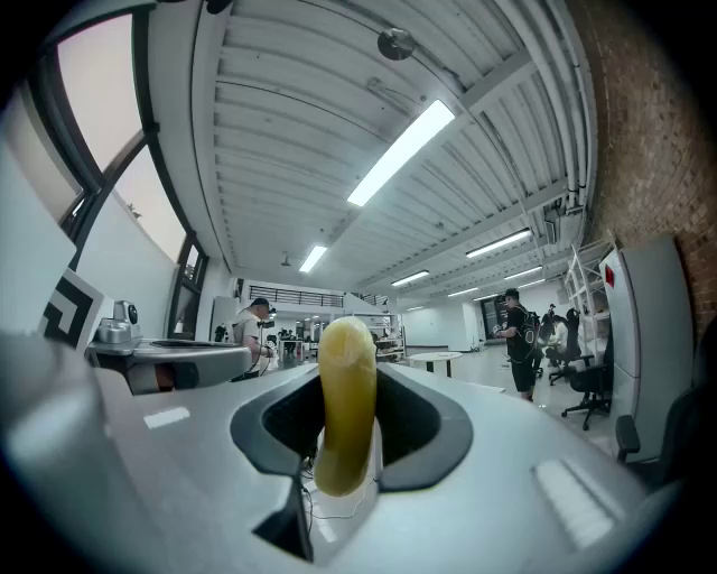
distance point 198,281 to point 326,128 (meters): 2.94
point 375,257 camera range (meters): 3.41
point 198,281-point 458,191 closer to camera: point 458,191
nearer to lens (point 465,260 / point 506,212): point 506,212
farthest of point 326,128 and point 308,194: point 308,194
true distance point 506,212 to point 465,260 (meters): 1.84
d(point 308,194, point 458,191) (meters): 1.75
